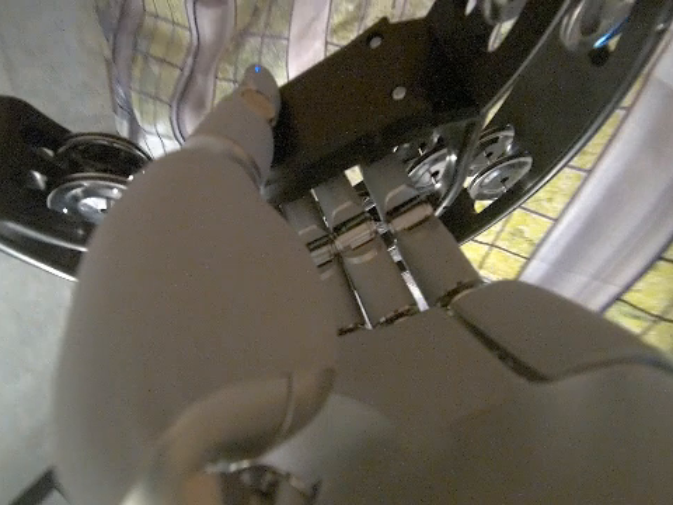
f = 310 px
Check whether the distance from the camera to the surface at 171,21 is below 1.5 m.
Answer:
yep
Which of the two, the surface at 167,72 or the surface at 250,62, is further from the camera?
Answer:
surface at 167,72
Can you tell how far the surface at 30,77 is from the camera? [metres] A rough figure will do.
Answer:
0.67
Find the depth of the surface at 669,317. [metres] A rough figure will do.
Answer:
0.48
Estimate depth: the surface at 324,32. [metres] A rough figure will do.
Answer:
0.48
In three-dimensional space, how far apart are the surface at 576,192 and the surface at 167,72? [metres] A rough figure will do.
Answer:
0.74
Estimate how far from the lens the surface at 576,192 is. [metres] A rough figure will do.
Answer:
0.45
